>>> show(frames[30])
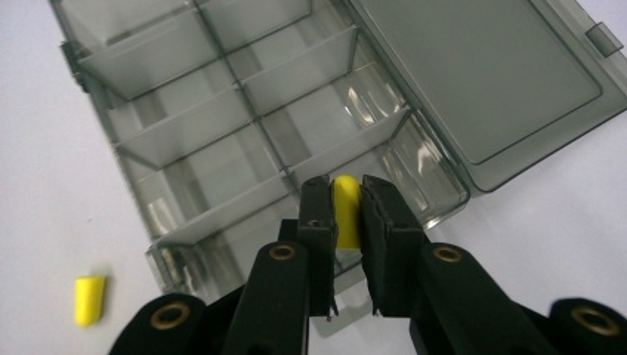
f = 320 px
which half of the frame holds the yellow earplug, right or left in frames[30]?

left

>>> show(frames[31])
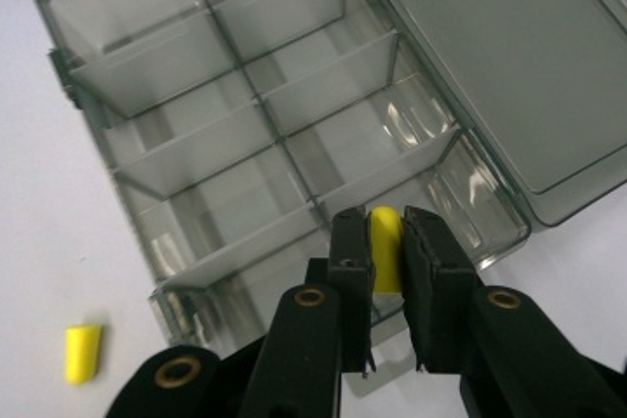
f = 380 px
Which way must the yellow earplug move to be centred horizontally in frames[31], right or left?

right

